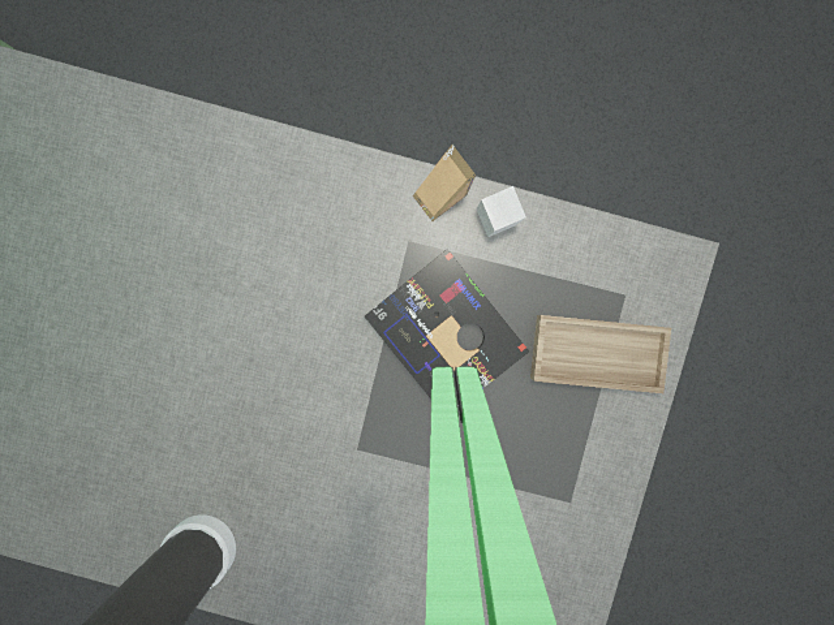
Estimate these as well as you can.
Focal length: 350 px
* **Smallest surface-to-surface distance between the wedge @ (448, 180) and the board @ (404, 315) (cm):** 4.0
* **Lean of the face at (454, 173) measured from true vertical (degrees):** 39
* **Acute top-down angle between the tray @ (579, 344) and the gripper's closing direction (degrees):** 7
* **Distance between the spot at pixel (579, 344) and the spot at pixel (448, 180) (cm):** 26.2
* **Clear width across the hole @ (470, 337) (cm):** 3.6
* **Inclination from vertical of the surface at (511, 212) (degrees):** 90
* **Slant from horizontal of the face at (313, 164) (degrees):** 0
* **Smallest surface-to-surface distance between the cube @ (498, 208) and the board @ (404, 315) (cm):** 5.2
